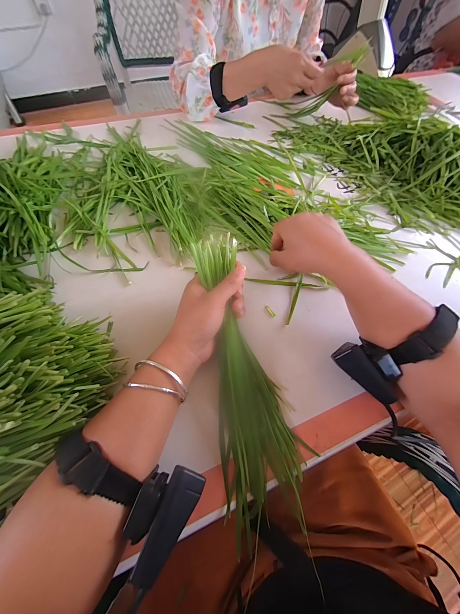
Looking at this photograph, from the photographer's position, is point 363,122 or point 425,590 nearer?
point 425,590

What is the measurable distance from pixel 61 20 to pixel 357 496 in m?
3.009

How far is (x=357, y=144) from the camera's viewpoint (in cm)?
49.7

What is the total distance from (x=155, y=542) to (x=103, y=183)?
19.13 inches

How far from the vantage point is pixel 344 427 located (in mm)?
264

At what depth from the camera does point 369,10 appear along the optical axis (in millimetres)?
1319

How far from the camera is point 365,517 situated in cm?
36.2

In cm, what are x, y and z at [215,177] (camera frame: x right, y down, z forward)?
(-2.8, -24.3, 43.7)

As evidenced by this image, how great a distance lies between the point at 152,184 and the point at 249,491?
1.529 ft

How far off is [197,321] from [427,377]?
235 millimetres

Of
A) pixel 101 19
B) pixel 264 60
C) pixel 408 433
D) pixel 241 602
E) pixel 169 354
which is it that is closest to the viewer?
pixel 169 354

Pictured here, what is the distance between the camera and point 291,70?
1.443 feet

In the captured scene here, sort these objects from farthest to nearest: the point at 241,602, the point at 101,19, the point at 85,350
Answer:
the point at 101,19 → the point at 241,602 → the point at 85,350

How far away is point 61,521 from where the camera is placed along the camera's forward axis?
0.157 metres

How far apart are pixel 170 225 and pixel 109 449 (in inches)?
11.99

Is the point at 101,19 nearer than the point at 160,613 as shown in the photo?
No

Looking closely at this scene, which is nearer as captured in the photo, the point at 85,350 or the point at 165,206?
the point at 85,350

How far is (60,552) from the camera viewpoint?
0.150 m

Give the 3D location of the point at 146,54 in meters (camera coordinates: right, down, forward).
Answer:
(-0.493, -1.492, 1.375)

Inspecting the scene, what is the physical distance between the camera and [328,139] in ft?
1.738

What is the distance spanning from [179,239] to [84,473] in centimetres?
29.6

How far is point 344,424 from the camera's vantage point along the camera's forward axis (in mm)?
265

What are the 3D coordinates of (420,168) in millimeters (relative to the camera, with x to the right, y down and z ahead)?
(366, -266, 446)
